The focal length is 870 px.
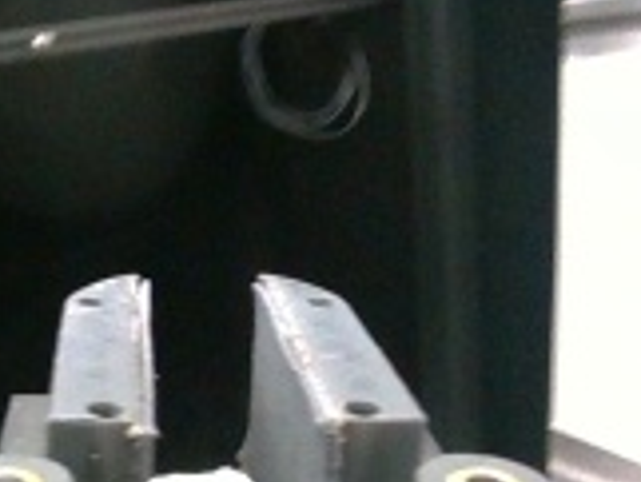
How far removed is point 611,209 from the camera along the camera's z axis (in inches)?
69.80

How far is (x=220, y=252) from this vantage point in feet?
5.087

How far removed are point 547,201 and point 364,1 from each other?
1.506 ft

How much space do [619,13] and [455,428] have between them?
0.788 metres

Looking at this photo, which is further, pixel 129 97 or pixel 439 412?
pixel 439 412

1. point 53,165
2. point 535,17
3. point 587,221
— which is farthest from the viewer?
point 587,221

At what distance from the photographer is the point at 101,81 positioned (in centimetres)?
134.7

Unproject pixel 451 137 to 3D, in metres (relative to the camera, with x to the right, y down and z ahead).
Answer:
(0.215, -0.176, 1.593)

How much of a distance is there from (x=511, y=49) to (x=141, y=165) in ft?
2.083

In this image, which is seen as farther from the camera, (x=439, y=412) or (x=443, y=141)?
(x=439, y=412)

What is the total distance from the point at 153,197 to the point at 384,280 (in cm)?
52.3

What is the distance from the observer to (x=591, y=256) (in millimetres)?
1833

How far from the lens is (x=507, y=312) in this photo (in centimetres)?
168.0

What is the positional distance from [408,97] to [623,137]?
399 mm

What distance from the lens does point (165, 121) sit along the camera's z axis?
1.436 m

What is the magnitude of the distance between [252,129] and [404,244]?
0.391m

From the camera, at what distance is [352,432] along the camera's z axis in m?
0.077

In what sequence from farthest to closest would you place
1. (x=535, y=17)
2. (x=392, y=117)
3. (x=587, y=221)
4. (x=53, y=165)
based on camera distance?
(x=587, y=221) → (x=392, y=117) → (x=535, y=17) → (x=53, y=165)

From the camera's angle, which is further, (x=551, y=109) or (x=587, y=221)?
(x=587, y=221)

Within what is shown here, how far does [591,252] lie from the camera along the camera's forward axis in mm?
1831

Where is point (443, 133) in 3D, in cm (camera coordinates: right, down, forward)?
(20.0, -18.2, 158.5)

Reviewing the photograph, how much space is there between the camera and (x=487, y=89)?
62.18 inches

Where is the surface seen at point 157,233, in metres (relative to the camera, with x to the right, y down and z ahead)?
(-0.279, -0.014, 1.465)
